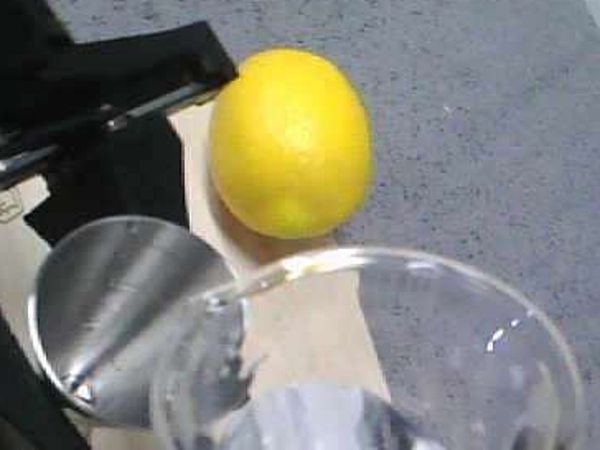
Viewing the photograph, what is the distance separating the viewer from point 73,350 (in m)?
0.17

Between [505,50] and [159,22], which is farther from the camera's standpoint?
[505,50]

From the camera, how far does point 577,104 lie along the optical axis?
0.55 m

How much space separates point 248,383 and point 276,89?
21.0 cm

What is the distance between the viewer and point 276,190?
0.30 metres

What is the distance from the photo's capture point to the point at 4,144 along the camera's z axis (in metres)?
0.17

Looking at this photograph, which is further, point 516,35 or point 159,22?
point 516,35

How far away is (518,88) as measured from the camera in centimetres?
52.1

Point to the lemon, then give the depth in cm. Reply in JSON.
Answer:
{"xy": [290, 144], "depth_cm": 29.7}

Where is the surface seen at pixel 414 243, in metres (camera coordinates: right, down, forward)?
(0.059, 0.009, 0.416)

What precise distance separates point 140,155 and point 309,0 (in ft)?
0.95

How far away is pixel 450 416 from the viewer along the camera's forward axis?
0.11m

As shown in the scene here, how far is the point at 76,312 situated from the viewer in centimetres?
17.0

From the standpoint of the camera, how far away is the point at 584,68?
570 mm

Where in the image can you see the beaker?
(370,442)

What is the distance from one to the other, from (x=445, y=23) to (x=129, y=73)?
1.131 feet

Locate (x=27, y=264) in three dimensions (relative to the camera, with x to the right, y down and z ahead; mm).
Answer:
(-95, 14, 293)

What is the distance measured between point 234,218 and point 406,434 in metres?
0.23
